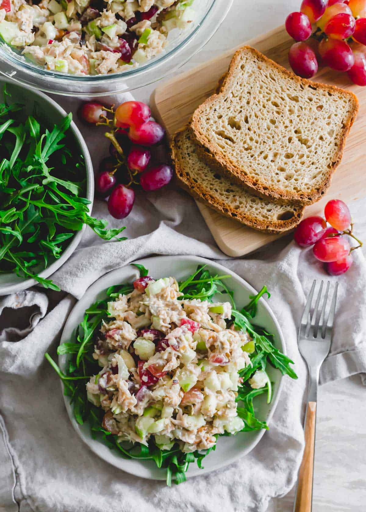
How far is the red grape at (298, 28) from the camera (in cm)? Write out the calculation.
Edges: (298, 11), (298, 42)
Actual size ≈ 2.4 cm
Size in the image = 42 - 11 = 31 px
Focal length ≈ 850 px
Depth = focal length × actual size / size in the image = 850 × 2.4 / 31 = 65.8 cm
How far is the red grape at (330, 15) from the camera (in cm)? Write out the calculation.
Edges: (316, 25), (349, 6)
Actual size ≈ 3.1 cm
Size in the image = √((349 - 316)² + (25 - 6)²) = 38 px
Depth = focal length × actual size / size in the image = 850 × 3.1 / 38 = 69.3 cm
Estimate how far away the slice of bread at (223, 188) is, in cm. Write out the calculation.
Edges: (170, 141), (294, 227)
Actual size ≈ 12.3 cm
Size in the image = √((294 - 170)² + (227 - 141)²) = 151 px
Depth = focal length × actual size / size in the image = 850 × 12.3 / 151 = 69.2 cm
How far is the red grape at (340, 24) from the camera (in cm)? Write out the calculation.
Edges: (325, 26), (355, 26)
Actual size ≈ 2.4 cm
Size in the image = 355 - 325 = 30 px
Depth = focal length × actual size / size in the image = 850 × 2.4 / 30 = 68.0 cm
